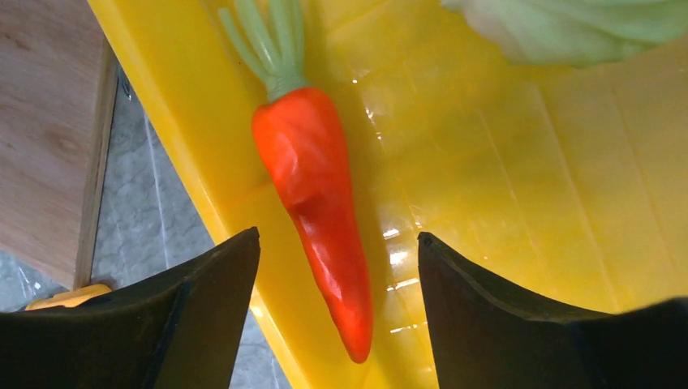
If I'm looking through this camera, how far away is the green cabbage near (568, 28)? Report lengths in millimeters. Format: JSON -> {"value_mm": 100}
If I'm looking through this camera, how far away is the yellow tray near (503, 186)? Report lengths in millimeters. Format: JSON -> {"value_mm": 174}
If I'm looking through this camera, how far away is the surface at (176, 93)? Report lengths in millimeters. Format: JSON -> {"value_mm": 147}
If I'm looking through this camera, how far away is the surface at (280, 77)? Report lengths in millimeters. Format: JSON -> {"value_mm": 158}
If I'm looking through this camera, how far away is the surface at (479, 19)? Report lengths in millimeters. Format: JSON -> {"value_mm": 116}
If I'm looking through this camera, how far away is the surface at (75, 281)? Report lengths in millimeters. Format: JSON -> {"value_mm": 262}
